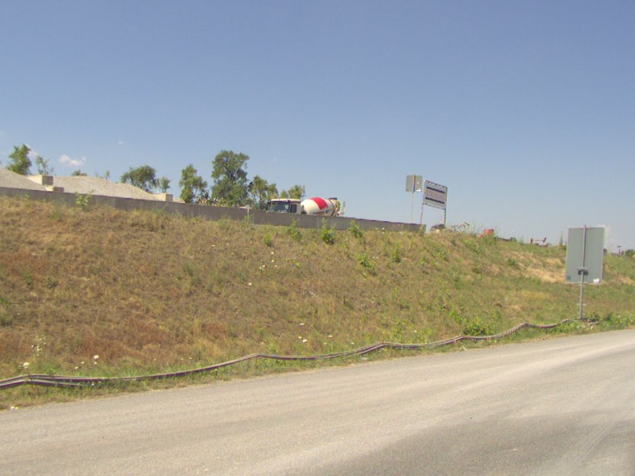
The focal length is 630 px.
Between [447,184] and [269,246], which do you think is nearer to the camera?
[269,246]

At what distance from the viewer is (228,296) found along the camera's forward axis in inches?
620

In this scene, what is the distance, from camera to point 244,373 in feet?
33.5

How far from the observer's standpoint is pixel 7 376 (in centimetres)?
943

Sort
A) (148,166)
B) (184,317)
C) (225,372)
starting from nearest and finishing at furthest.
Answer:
1. (225,372)
2. (184,317)
3. (148,166)

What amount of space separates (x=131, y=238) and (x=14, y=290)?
4.49m

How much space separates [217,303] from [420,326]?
22.9 ft

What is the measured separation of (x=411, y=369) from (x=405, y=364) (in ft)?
1.93

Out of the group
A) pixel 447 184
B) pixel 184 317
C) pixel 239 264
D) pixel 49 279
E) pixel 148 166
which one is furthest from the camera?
pixel 148 166

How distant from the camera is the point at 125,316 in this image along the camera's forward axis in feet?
42.2

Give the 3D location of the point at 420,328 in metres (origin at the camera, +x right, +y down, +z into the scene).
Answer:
(2.96, 2.55, 19.01)

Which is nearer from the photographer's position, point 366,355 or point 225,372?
point 225,372

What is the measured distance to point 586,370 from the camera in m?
11.1

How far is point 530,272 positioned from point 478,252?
112 inches

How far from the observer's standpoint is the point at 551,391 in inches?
350

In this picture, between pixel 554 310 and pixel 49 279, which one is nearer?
pixel 49 279

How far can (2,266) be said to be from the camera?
1243cm

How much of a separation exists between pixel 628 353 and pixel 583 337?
13.6ft

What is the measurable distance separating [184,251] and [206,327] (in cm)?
355

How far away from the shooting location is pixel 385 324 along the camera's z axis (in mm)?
18483

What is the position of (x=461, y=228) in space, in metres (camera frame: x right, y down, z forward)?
(6.78, -0.43, 31.62)

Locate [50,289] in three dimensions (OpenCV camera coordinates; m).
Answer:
(-5.56, 1.02, 12.56)

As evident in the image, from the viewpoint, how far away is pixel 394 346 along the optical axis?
13.9m
